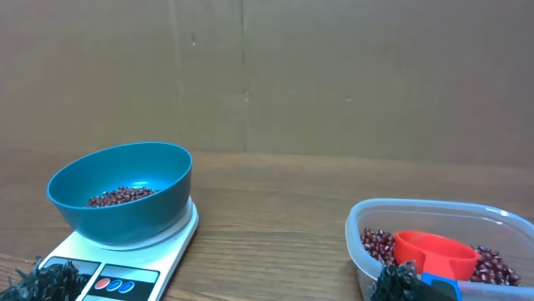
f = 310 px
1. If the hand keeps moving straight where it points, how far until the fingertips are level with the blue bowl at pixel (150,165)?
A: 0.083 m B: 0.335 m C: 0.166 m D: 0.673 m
B
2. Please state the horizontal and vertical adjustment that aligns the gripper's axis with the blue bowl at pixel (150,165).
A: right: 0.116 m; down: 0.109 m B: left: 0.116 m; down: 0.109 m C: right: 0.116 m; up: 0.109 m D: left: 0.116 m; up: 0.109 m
B
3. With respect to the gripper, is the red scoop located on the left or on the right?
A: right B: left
A
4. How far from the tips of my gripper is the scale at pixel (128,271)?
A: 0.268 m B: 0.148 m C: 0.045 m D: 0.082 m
A
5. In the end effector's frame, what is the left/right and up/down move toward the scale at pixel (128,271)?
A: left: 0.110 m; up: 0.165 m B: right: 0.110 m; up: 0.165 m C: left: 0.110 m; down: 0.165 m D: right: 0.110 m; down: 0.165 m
C
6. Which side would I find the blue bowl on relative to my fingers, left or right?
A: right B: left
B
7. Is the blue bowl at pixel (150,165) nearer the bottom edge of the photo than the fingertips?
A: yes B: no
B
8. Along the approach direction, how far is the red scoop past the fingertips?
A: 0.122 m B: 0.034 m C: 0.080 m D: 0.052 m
A
